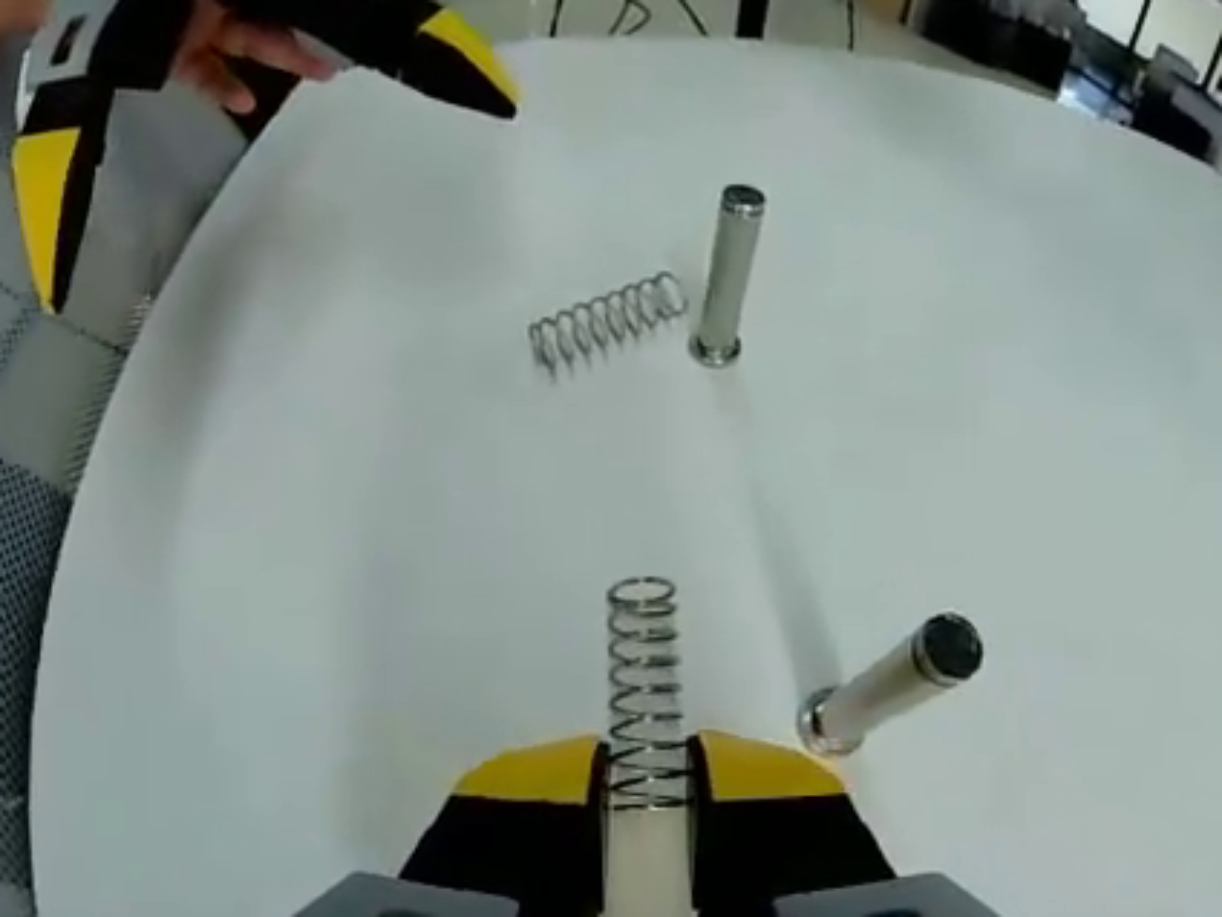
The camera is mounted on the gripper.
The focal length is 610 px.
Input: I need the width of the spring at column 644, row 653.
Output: 0.6 inches
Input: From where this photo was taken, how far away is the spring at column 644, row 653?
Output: 5.3 inches
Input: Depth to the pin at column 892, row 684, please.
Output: 3.5 inches
